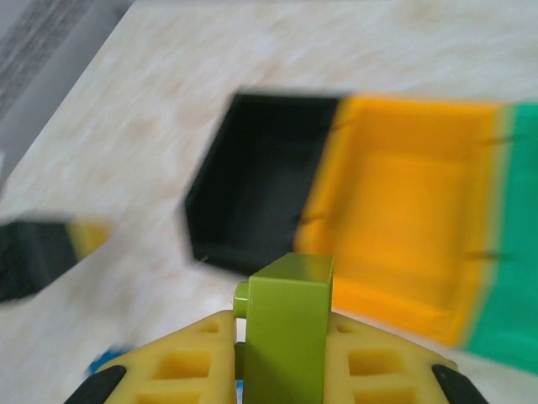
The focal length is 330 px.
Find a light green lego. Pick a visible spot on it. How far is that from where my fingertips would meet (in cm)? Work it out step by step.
Where the fingertips would meet: pixel (271, 330), depth ≈ 9.3 cm
Light green lego: pixel (282, 302), depth ≈ 8.1 cm
Forward = object depth - fingertip depth = 8.1 - 9.3 = -1.2 cm
Right of the fingertips ≈ 0.3 cm
Down from the fingertips ≈ -1.2 cm
Total distance = √(forward² + right² + down²) = √((-1.2)² + 0.3² + (-1.2)²) = 1.7 cm
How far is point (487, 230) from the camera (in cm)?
21.4
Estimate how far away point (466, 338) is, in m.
0.226
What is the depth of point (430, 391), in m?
0.056
